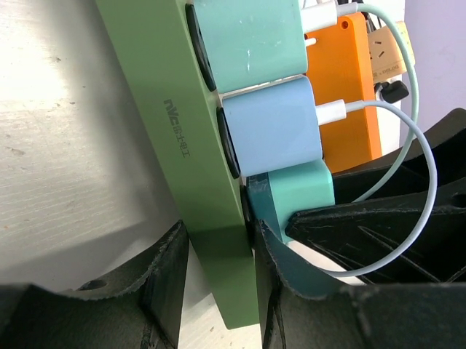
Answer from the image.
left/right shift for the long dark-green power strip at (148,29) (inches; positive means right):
-0.9
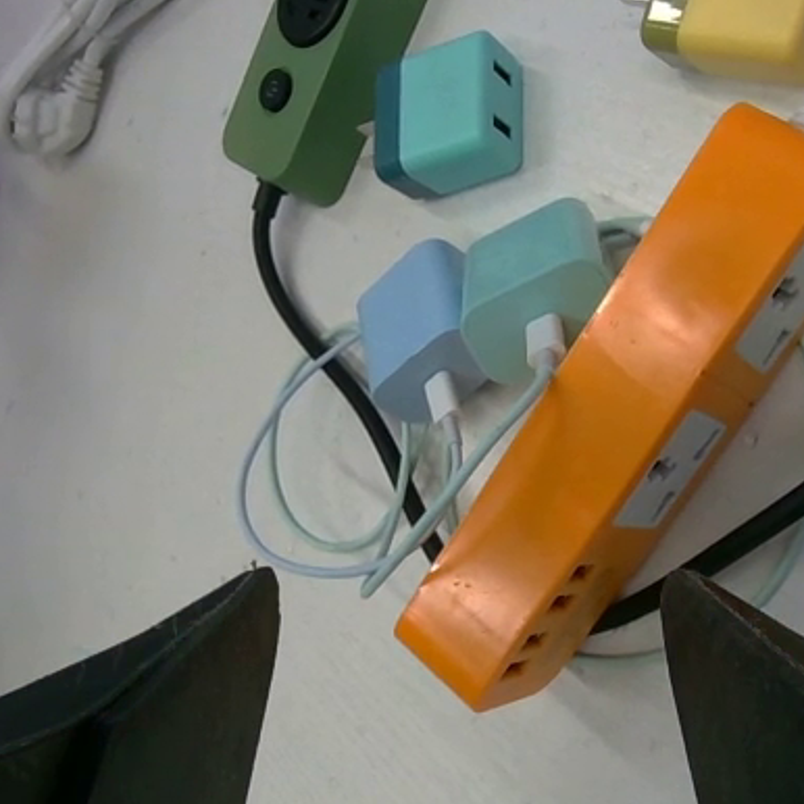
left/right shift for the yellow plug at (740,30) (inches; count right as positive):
+2.6
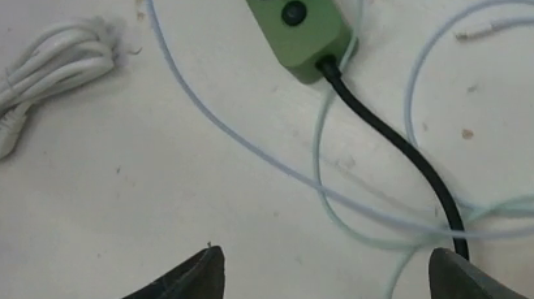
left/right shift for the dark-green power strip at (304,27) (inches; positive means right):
-0.6
